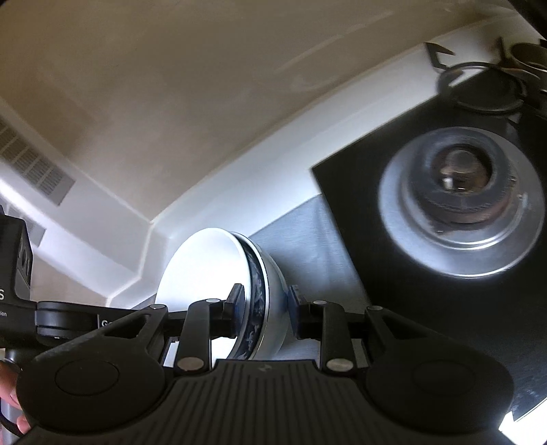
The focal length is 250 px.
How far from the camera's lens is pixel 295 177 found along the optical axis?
1.313ft

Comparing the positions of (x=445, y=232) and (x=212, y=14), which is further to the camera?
(x=212, y=14)

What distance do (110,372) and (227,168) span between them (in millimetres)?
443

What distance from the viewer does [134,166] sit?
1.442 feet

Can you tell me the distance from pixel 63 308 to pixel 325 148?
0.400 m

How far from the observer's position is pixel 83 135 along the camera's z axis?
36.7cm

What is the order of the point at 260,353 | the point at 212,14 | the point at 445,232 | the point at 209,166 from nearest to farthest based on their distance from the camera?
the point at 260,353
the point at 445,232
the point at 212,14
the point at 209,166

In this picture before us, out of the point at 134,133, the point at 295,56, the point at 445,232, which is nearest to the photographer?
the point at 445,232

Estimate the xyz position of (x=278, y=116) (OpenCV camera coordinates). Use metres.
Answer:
(0.021, -0.192, 0.412)

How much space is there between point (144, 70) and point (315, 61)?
0.276 metres

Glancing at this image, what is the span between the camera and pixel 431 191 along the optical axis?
0.202 m

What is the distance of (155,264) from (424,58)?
26.36 inches

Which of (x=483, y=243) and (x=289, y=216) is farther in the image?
(x=289, y=216)

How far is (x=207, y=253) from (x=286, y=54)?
13.05 inches

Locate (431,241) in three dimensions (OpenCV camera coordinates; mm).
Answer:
(160, 13, 209)

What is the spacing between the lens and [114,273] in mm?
439

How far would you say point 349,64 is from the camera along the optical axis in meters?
0.347

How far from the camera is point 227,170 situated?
1.527 feet

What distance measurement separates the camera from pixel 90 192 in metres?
0.424

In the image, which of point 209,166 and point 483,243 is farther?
point 209,166

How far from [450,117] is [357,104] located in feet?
0.557

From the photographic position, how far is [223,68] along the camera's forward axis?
0.338m

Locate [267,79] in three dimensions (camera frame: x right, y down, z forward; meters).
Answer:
(0.002, -0.239, 0.360)
